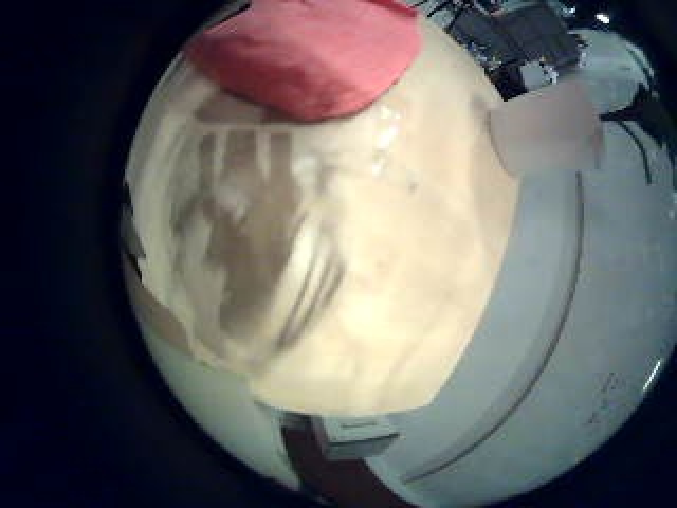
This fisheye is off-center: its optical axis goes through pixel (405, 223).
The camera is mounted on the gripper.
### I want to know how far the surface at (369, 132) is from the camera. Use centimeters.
about 15.0 cm

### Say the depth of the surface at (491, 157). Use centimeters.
about 27.1 cm

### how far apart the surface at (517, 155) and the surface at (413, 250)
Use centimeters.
about 26.7 cm

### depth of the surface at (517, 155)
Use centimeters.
about 24.7 cm

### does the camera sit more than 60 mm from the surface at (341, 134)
yes

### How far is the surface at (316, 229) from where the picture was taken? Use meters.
about 0.129 m

